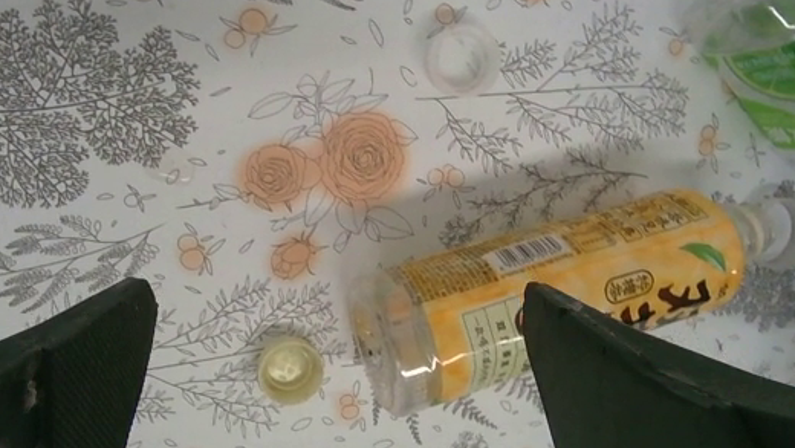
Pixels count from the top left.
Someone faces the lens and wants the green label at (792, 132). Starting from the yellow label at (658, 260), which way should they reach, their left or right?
Left.
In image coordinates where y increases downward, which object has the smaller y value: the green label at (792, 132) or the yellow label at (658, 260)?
The green label.
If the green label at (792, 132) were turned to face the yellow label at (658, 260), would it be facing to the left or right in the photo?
Left.
